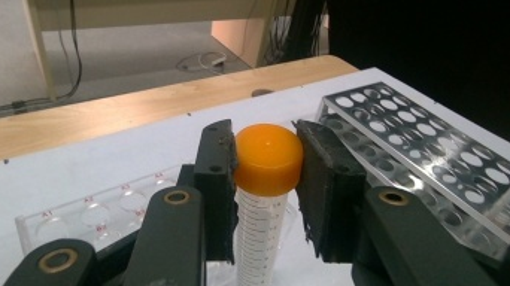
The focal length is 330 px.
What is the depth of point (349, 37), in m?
1.370
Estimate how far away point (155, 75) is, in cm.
180.9
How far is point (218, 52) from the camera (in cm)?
212.9
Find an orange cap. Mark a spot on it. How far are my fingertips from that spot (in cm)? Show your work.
Where the fingertips would meet: at (259, 149), depth ≈ 11.2 cm
Orange cap: at (269, 148), depth ≈ 9.6 cm
Ahead = object depth − fingertip depth = 9.6 − 11.2 = -1.6 cm
Right of the fingertips ≈ 0.1 cm
Down from the fingertips ≈ -0.1 cm
Distance = √(ahead² + right² + down²) = √((-1.6)² + 0.1² + (-0.1)²) = 1.6 cm
